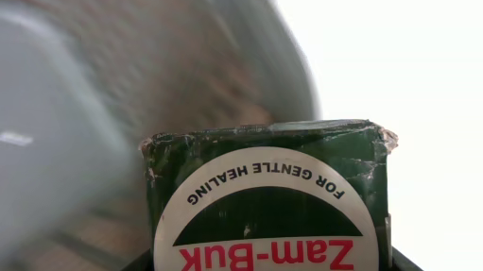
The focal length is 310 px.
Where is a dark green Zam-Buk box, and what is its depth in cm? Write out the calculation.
Location: (267, 193)
Edges: (151, 221), (388, 221)
Span in the image = 388 - 151 = 237 px
Actual span: about 5.8 cm
Depth = focal length * actual span / span in the image = 310 * 5.8 / 237 = 7.6 cm
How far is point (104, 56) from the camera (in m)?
0.339
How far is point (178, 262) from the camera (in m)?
0.076
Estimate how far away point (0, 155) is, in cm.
29.3
